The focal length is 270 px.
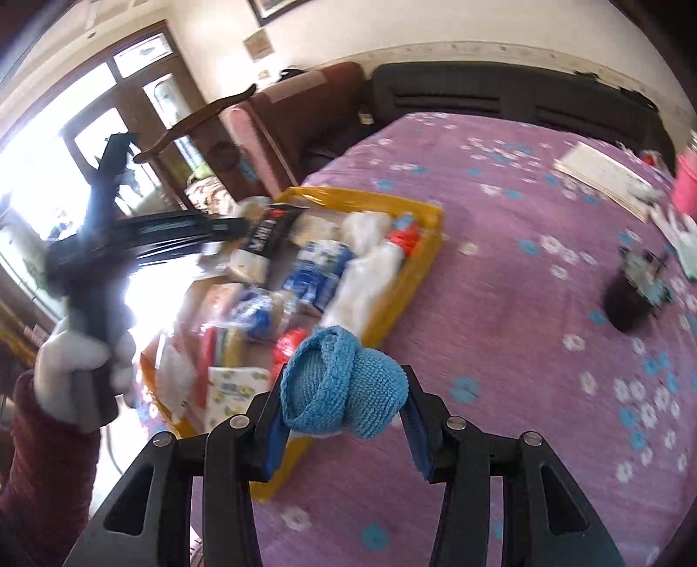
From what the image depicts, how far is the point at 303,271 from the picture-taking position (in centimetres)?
25.9

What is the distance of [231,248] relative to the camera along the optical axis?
0.295 m

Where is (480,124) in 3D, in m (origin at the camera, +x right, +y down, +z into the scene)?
(0.312, -0.405, 0.456)

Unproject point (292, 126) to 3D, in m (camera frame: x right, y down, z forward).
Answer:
(-0.268, -0.897, 1.148)

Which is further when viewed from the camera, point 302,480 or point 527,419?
point 302,480

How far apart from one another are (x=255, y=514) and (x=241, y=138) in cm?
148.1

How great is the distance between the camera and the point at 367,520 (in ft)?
0.461

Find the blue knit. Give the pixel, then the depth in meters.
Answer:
[344, 384], 0.084 meters

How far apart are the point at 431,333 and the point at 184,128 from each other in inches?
33.12

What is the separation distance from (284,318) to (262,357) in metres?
0.042

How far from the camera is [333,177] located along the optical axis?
41.5cm

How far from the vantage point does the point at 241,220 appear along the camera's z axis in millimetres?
218

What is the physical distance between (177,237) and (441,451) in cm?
18.3

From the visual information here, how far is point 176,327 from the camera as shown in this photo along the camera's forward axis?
0.835 ft

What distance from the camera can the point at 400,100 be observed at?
119.9 centimetres

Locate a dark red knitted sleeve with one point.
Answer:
(46, 476)

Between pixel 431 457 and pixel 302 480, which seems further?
pixel 302 480

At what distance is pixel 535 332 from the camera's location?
0.605 ft

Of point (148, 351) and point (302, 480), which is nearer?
point (302, 480)
